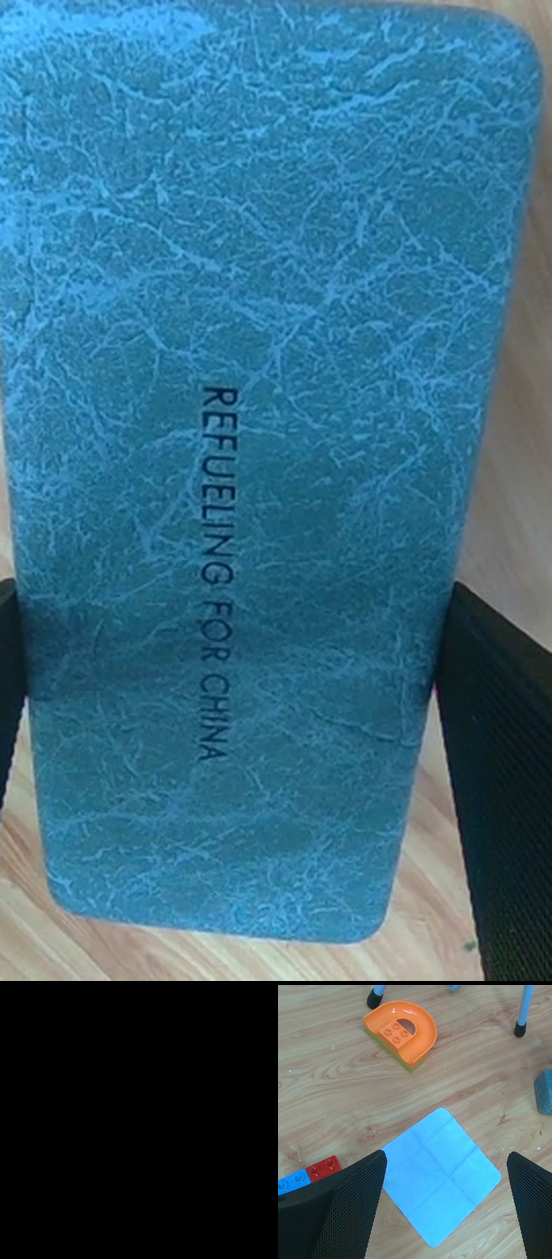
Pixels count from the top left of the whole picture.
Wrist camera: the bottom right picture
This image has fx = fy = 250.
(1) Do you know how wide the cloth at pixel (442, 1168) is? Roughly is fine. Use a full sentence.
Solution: For the cloth at pixel (442, 1168), the width is 134 mm.
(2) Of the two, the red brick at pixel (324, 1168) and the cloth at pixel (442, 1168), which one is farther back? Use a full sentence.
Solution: Measured from the camera, the farther of the red brick at pixel (324, 1168) and the cloth at pixel (442, 1168) is the cloth.
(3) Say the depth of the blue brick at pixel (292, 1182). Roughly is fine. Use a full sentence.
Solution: As far as I can tell, the blue brick at pixel (292, 1182) is 247 mm from the camera.
